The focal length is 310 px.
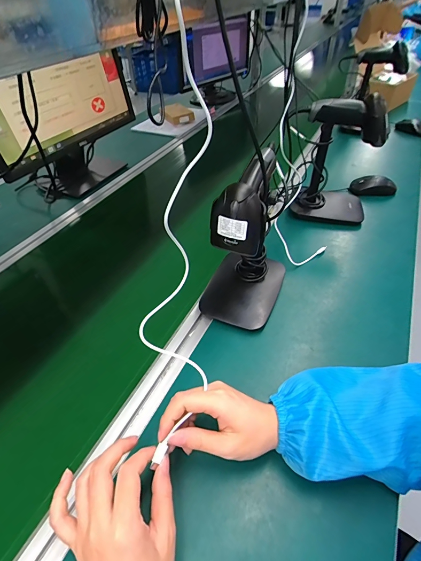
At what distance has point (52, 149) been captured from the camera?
2.595 ft

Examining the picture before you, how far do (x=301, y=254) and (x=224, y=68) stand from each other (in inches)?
46.65

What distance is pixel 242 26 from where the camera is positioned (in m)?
1.463

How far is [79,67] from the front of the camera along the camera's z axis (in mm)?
816

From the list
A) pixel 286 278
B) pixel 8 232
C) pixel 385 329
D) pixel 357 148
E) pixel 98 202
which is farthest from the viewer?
pixel 357 148

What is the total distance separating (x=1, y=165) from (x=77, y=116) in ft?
0.879

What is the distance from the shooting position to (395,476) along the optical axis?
1.061ft

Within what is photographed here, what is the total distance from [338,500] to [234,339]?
0.239 metres

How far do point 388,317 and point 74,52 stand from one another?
1.943 feet

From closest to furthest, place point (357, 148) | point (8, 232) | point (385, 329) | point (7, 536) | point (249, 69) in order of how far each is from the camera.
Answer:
point (7, 536) → point (385, 329) → point (8, 232) → point (357, 148) → point (249, 69)

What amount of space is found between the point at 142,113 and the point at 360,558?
4.451ft

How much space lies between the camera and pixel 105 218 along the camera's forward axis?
0.860 metres

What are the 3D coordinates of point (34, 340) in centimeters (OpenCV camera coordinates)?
(-47.7, 16.3, 84.3)

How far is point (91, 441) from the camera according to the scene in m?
0.467

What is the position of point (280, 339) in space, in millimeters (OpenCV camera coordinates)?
(112, 94, 497)

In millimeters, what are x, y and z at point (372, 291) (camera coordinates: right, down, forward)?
(295, 20, 566)

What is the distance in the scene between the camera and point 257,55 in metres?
1.507

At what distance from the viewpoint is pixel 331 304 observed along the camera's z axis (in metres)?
0.556

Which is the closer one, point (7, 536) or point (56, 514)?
point (56, 514)

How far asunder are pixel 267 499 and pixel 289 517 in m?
0.026

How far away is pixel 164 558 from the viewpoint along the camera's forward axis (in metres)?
0.271

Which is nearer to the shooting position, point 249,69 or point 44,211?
point 44,211

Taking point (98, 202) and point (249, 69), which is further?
point (249, 69)
